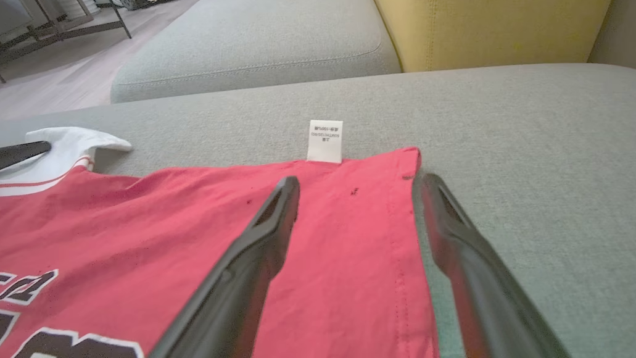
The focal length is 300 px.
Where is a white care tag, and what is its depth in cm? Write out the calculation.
Location: (323, 128)
Edges: (324, 161), (326, 120)
Size in pixels = sqrt((326 - 324)^2 + (161 - 120)^2) = 41 px
Real size ≈ 3.1 cm
Depth = focal length * real size / size in pixels = 300 * 3.1 / 41 = 22.7 cm
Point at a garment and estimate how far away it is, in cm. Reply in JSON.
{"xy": [101, 245], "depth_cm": 19.1}
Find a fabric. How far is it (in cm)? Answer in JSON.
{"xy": [285, 26], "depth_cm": 59.6}
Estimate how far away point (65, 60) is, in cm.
175.9
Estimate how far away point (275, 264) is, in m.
0.084
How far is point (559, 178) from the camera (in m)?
0.214
